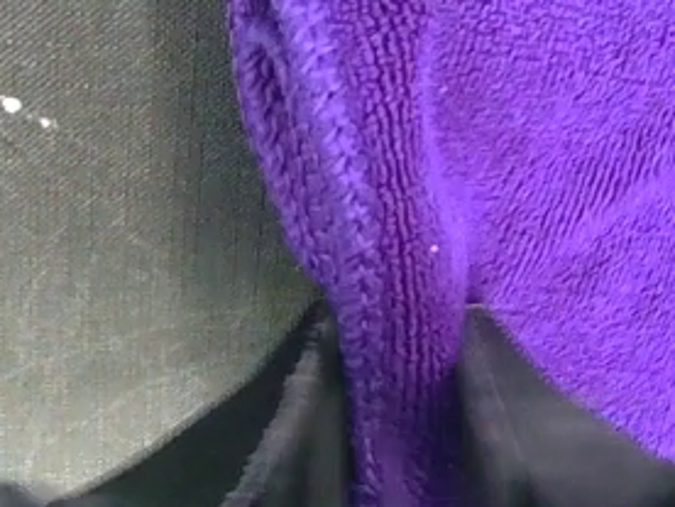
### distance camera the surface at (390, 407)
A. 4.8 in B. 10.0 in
A. 4.8 in

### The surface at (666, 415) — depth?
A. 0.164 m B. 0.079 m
A. 0.164 m

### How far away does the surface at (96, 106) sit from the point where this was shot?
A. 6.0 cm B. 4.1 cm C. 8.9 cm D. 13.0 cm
D. 13.0 cm

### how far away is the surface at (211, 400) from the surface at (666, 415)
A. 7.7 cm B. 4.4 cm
A. 7.7 cm

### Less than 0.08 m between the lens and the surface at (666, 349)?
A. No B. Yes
A. No

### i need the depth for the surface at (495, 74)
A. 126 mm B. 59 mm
A. 126 mm

